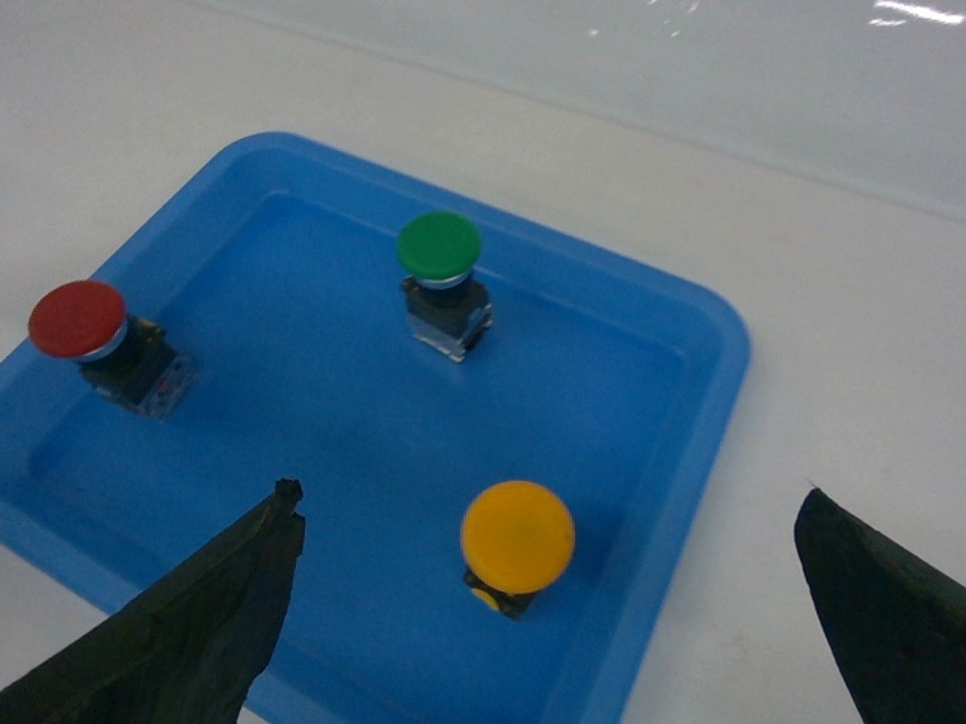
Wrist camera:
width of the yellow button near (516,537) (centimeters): 4.1
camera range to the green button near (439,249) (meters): 0.284
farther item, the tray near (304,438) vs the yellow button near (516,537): tray
